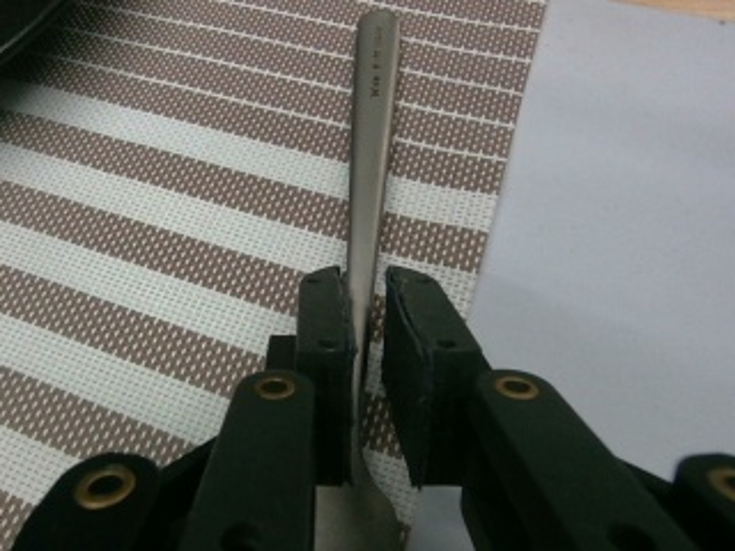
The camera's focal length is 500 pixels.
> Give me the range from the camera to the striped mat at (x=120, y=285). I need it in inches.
4.6 in
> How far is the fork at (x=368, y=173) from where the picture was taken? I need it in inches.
5.0 in
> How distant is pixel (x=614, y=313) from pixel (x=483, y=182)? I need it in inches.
1.7 in
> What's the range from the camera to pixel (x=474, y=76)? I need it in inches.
5.9 in
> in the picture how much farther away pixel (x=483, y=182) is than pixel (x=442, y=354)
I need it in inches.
2.6 in
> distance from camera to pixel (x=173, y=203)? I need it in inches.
5.0 in
